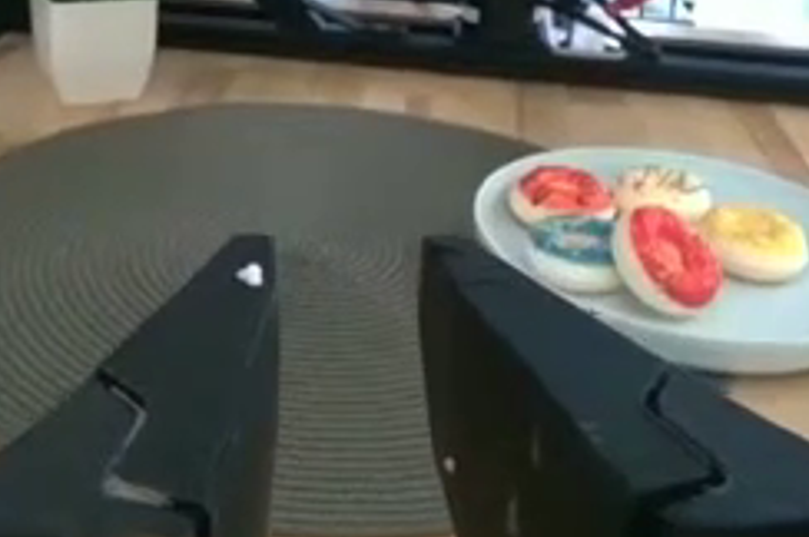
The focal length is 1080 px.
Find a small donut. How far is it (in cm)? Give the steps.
Position in the image: (555, 193)
Edge pixels: (508, 198), (604, 189)
Size in pixels = √((604 − 508)² + (198 − 189)²) = 96 px
Physical size ≈ 4.6 cm
Distance from the camera = focal length × physical size / size in pixels = 1080 × 4.6 / 96 = 51.8 cm
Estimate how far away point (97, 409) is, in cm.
6.8
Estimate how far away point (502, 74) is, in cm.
74.2
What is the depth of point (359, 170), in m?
0.588
